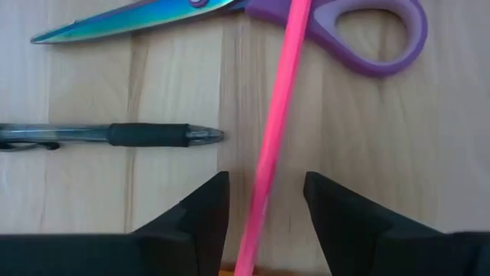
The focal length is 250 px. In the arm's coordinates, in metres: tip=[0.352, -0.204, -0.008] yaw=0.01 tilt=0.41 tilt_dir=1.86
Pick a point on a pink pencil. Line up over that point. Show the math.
Pink pencil: pixel (276, 130)
Spot straight below the gripper: (269, 183)
Offset right in the picture ≈ 0.003 m
Offset up in the picture ≈ 0.023 m
Picture right, in the arm's axes = (cos(yaw), sin(yaw)) = (cos(0.01), sin(0.01)) = (1.000, 0.010)
Picture up, in the arm's axes = (-sin(yaw), cos(yaw)) = (-0.010, 1.000)
Move = offset right × picture right + offset up × picture up = 0.003 × (1.000, 0.010) + 0.023 × (-0.010, 1.000) = (0.003, 0.023) m
New position = tip + move = (0.352, -0.204) + (0.003, 0.023) = (0.355, -0.181) m
Distance to move = √(0.003² + 0.023²) = 0.023 m
Lined up before the move (within 0.02 m)? 0.023 ≥ 0.02, so no
